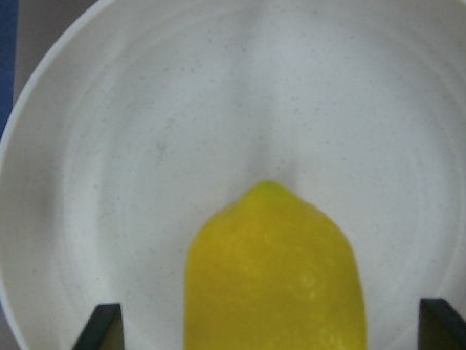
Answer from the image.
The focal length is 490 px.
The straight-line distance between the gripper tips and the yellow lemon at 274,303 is 25 millimetres.
